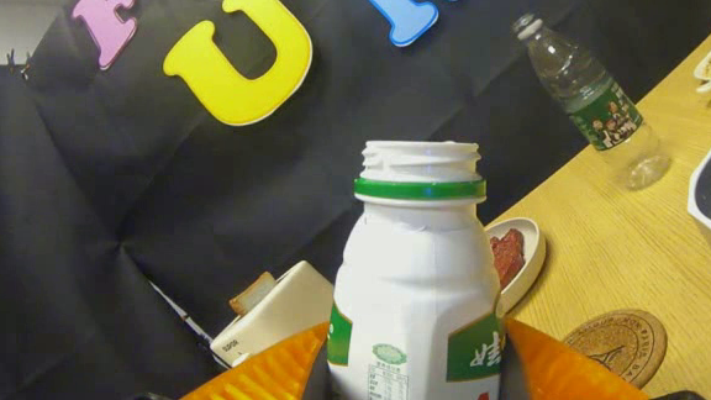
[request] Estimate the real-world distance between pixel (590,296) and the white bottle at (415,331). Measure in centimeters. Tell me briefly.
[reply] From pixel (590,296) to the white bottle at (415,331) it is 21.6 cm.
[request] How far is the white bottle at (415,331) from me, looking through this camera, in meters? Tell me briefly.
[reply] Relative to the camera, the white bottle at (415,331) sits at a depth of 0.098 m.
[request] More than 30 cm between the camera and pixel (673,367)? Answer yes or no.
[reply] No.
